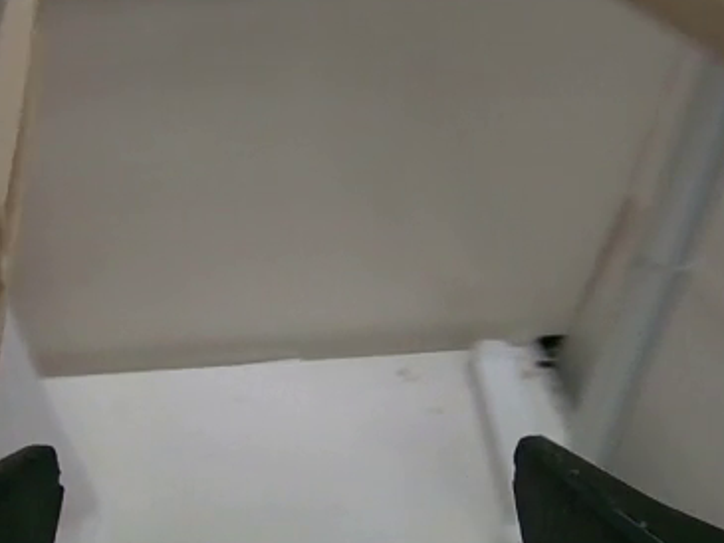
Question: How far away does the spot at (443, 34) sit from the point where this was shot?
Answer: 499 mm

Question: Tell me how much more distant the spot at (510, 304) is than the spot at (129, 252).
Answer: 115 mm

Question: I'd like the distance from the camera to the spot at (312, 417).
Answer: 576 mm

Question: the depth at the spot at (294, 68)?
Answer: 492 mm

